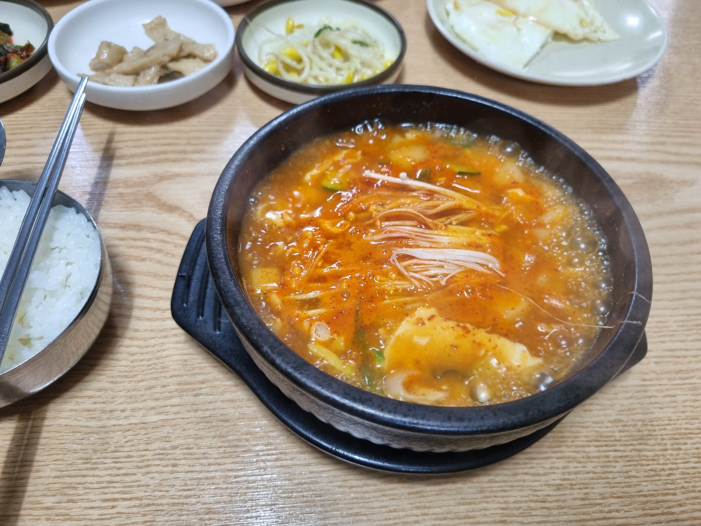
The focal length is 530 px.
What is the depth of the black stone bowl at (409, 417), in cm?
23.8
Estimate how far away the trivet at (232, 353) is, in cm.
26.4
